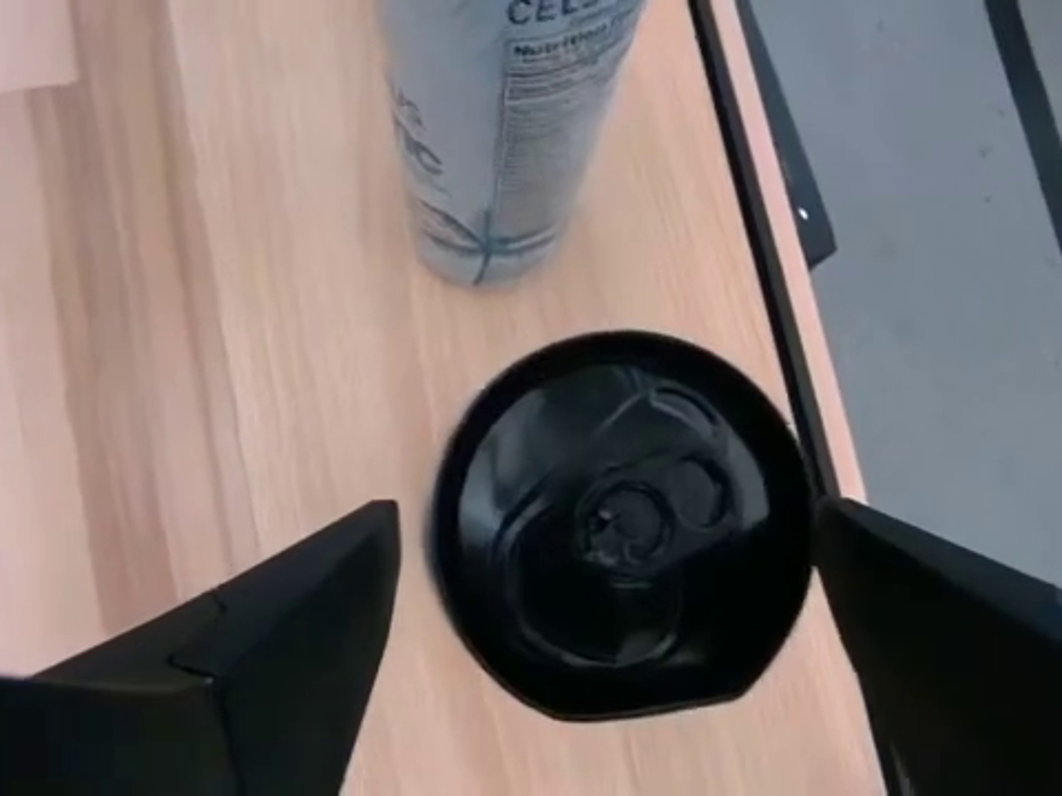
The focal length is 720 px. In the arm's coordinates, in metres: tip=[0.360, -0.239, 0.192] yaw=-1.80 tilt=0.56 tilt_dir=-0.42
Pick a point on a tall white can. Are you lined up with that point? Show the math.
Tall white can: at (503, 65)
Where the gripper would land: (621, 524)
Offset right in the image ≈ -0.019 m
Offset up in the image ≈ 0.083 m
Image right, in the arm's axes = (cos(yaw), sin(yaw)) = (cos(-1.80), sin(-1.80)) = (-0.227, -0.974)
Image up, in the arm's axes = (-sin(yaw), cos(yaw)) = (0.974, -0.227)
Move = offset right × image right + offset up × image up = -0.019 × (-0.227, -0.974) + 0.083 × (0.974, -0.227) = (0.085, 0.000) m
Target = tip + move = (0.360, -0.239) + (0.085, 0.000) = (0.445, -0.239) m
Length of the move = √(0.085² + 0.000²) = 0.085 m
Lined up (within 0.02 m)? 0.085 ≥ 0.02, so no
